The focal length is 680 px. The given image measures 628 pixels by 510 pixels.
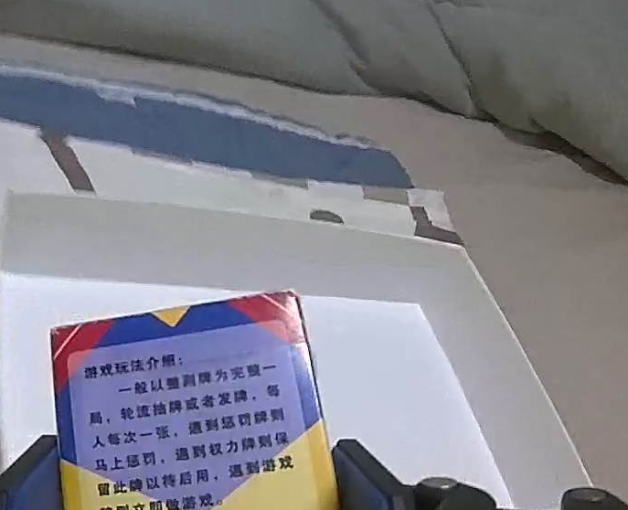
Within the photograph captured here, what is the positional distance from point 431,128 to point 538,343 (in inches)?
10.09

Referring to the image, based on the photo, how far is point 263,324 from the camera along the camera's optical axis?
0.149 m

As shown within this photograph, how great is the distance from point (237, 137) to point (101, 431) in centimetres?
35.0

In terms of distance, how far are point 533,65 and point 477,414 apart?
458mm

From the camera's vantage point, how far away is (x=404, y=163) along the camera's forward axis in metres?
0.585

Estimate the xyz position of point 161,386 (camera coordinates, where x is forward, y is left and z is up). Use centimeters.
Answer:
(14.1, 3.2, -2.8)

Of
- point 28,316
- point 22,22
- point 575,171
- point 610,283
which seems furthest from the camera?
point 575,171

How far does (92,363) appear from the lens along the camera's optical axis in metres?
0.142

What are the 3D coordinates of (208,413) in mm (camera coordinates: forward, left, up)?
(139, 22, -33)

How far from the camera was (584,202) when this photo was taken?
0.737 meters

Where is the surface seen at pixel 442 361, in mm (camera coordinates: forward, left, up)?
(402, -78, -63)

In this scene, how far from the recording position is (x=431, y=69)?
2.164ft

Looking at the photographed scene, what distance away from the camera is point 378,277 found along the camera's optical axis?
399 mm

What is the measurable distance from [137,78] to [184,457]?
0.408 m

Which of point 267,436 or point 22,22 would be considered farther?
point 22,22

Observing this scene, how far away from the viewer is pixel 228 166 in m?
0.431

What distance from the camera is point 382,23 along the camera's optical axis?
60.9 centimetres

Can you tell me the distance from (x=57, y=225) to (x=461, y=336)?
0.782 ft

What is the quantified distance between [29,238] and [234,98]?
0.275m

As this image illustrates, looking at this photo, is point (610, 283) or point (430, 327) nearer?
point (430, 327)

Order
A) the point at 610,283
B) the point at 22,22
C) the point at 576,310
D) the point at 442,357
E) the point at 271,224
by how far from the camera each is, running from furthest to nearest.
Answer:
1. the point at 610,283
2. the point at 576,310
3. the point at 22,22
4. the point at 442,357
5. the point at 271,224

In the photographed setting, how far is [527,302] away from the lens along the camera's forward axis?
529 millimetres

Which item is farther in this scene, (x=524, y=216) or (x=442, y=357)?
(x=524, y=216)
